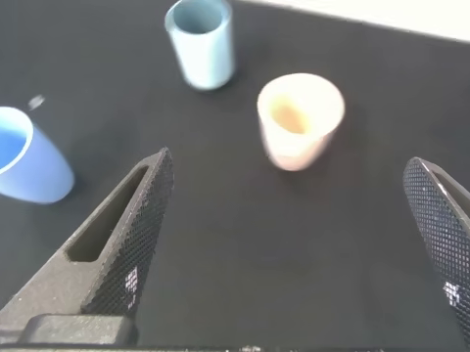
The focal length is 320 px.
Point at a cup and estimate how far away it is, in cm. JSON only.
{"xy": [31, 169], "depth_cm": 31.5}
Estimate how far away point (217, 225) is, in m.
0.375
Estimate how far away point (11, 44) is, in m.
0.493
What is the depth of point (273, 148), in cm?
37.0
